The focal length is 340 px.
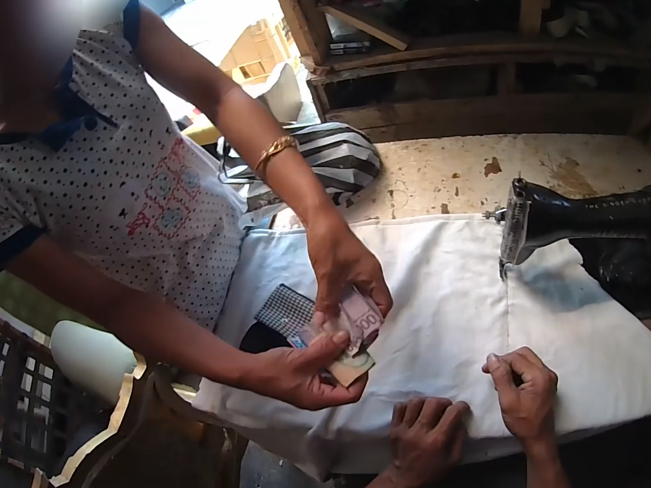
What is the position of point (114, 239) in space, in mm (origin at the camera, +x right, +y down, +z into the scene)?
(-278, -6, 386)

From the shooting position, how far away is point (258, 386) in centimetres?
30.5

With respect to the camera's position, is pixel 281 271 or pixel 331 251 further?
pixel 281 271

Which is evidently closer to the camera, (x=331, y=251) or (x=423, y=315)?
(x=331, y=251)

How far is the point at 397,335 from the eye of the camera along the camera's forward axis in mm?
477

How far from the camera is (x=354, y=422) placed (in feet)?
1.390

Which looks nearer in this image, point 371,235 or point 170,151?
point 170,151

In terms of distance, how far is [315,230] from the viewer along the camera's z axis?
33.0 cm

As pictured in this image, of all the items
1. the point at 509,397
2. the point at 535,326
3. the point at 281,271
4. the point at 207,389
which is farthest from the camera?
the point at 281,271

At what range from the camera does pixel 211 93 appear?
387 millimetres

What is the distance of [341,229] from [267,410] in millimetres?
324

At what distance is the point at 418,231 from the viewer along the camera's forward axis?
55.9cm

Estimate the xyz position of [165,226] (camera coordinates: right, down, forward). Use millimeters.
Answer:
(-225, -24, 438)

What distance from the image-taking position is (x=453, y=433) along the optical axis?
34.3cm

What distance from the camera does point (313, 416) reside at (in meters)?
0.438

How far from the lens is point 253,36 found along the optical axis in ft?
8.287

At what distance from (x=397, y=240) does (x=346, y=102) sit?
42.4 cm

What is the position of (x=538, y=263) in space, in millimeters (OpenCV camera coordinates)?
(333, 31, 458)

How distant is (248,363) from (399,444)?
221 millimetres

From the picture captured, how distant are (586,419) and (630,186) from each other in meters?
0.449

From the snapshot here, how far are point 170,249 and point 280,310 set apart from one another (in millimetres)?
204

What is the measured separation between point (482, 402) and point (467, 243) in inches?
9.96

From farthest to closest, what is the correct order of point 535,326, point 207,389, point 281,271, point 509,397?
point 281,271
point 207,389
point 535,326
point 509,397
